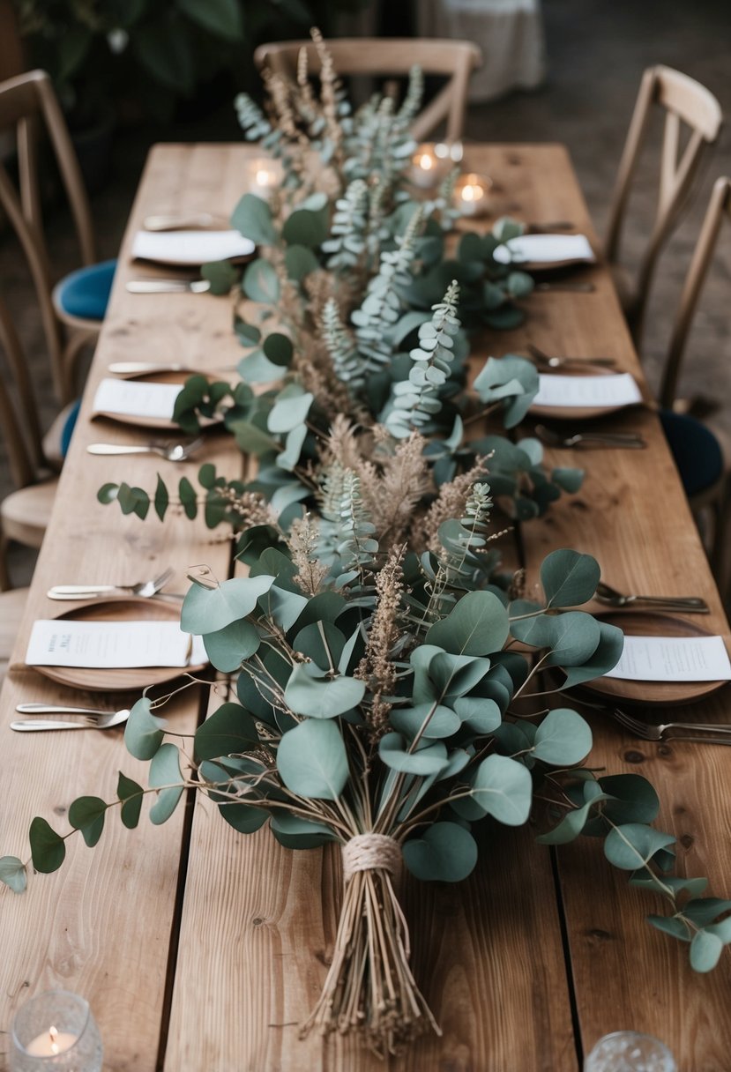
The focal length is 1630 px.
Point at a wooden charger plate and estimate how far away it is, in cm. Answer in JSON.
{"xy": [118, 673], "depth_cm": 196.2}
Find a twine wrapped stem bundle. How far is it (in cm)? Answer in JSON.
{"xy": [371, 956], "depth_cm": 159.7}
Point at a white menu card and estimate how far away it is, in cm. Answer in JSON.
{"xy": [112, 644], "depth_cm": 199.7}
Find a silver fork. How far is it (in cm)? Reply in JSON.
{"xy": [110, 589], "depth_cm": 206.8}
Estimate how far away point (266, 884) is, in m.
1.753
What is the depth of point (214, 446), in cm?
232.8
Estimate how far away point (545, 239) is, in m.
2.833
